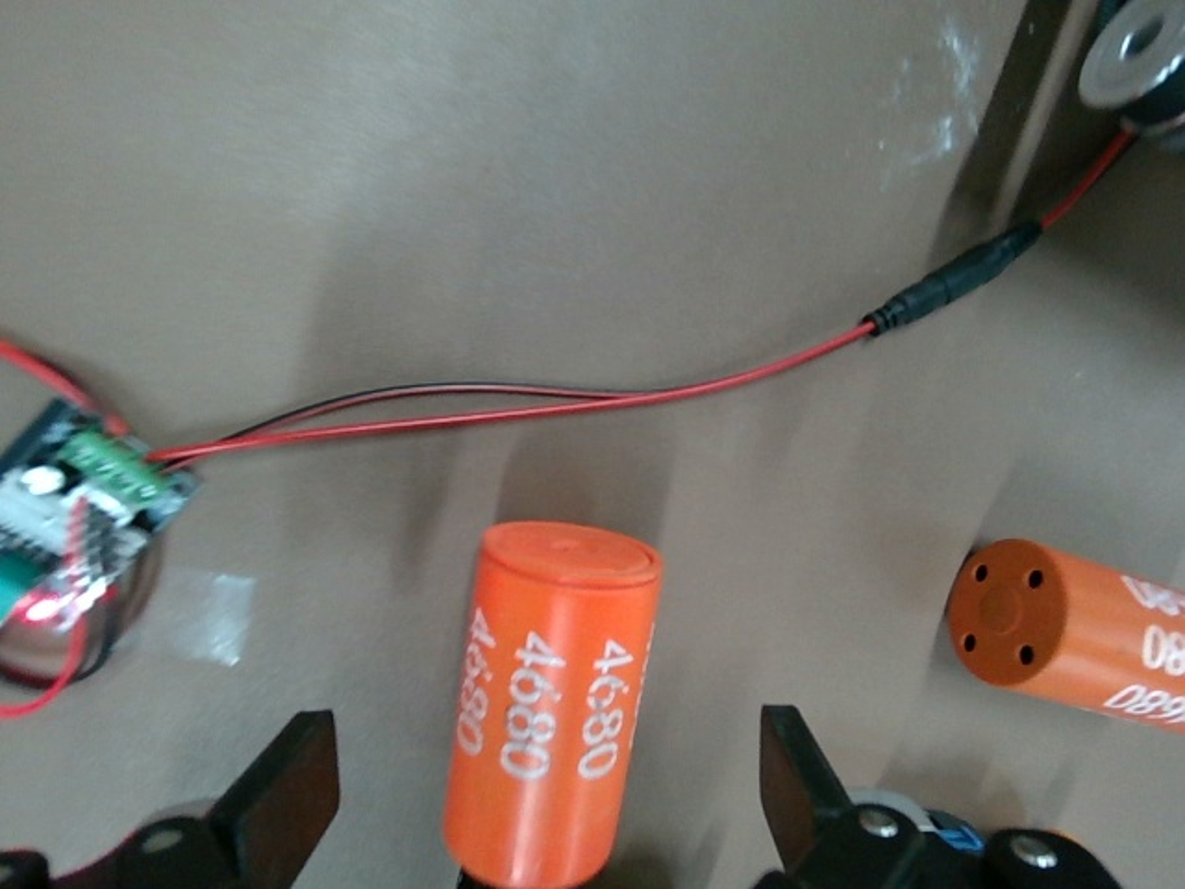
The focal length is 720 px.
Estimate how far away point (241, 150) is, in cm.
16.9
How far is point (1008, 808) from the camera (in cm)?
25.7
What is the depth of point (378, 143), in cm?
17.5
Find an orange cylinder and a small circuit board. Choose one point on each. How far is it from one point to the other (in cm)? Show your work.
Orange cylinder: pixel (565, 593), depth: about 16.2 cm
Small circuit board: pixel (63, 462), depth: about 16.1 cm
Difference in the image plane: about 11.8 cm
Depth difference = 16.2 - 16.1 = 0.1 cm
Straight-line distance = sqrt(difference in the image plane^2 + depth difference^2) = sqrt(11.8^2 + 0.1^2) = 11.8 cm
